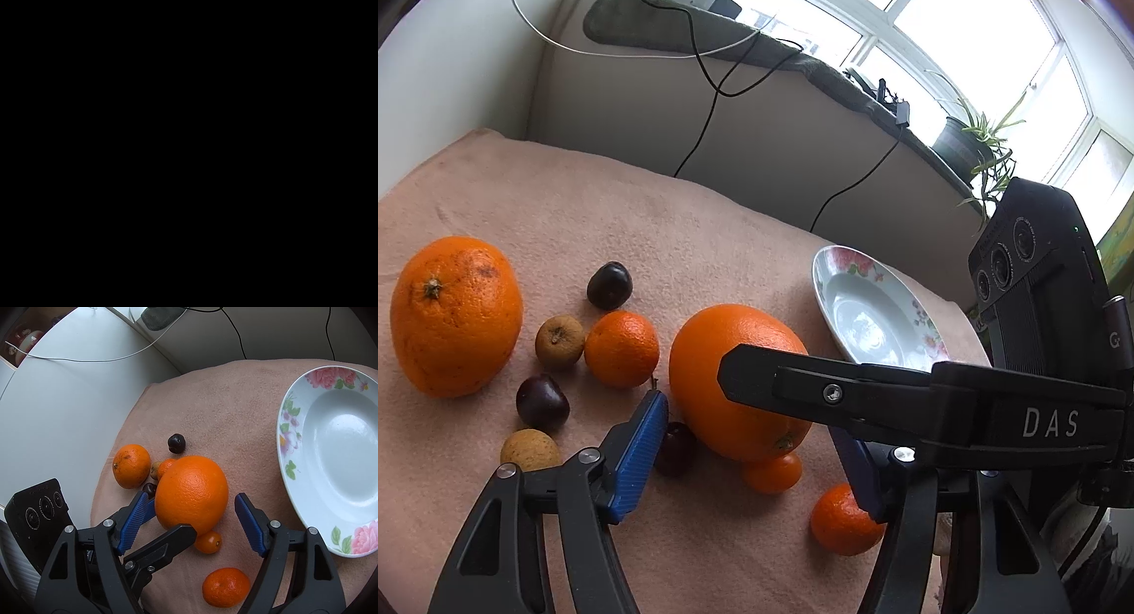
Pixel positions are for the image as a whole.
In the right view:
In this photo, does the point at 787,527 lie less than 58 millimeters from the point the shot was taken from? (yes/no)

no

In this photo, does the point at 962,283 lie less than 400 millimeters from the point the shot was taken from? (yes/no)

no

In this photo, does the cloth-covered bench at pixel 705,223 lie less than 200 millimeters from the point the shot was taken from? (yes/no)

no

In this photo, does the point at 764,97 lie less than 190 millimeters from the point the shot was taken from? (yes/no)

no

In this photo, does the point at 918,479 lie less than 40 millimeters from the point the shot was taken from? (yes/no)

no

In this photo, does the point at 571,304 lie less than 240 millimeters from the point the shot was taken from? (yes/no)

yes

